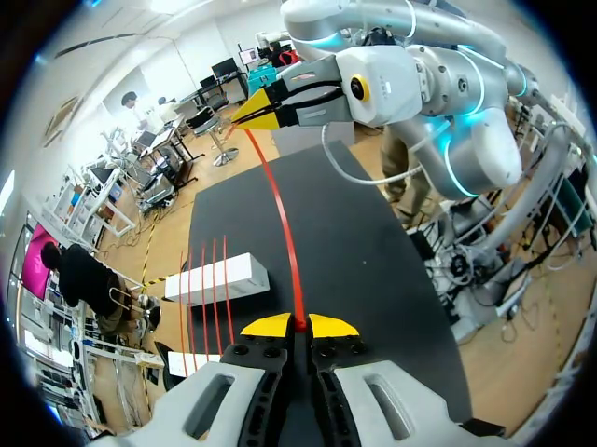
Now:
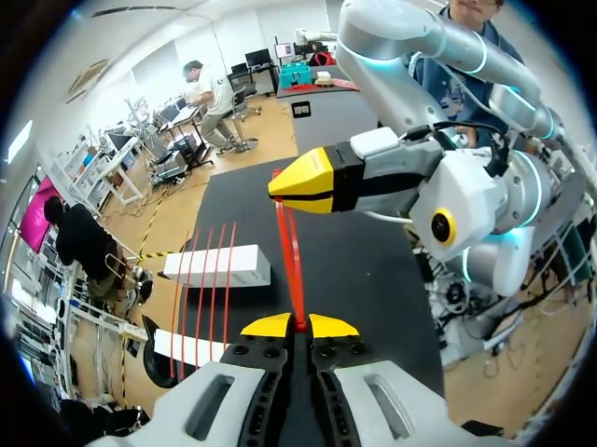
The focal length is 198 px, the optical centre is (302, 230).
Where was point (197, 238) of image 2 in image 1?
[191, 257]
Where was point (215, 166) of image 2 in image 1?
[200, 182]
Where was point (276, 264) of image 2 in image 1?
[276, 271]
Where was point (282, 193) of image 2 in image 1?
moved
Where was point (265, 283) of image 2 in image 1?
[264, 289]
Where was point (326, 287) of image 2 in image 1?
[324, 282]
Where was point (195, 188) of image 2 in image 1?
[184, 208]
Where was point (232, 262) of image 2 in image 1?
[228, 273]
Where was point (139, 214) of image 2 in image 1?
[135, 243]
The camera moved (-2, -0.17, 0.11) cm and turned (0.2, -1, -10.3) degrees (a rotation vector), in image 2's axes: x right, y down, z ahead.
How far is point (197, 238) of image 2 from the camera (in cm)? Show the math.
Match in image 1: (191, 257)
Lens distortion: too large to triangulate
Depth ≈ 61.3 cm
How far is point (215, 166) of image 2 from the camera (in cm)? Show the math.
Match in image 1: (200, 182)
Lens distortion: too large to triangulate
Depth ≈ 231.0 cm
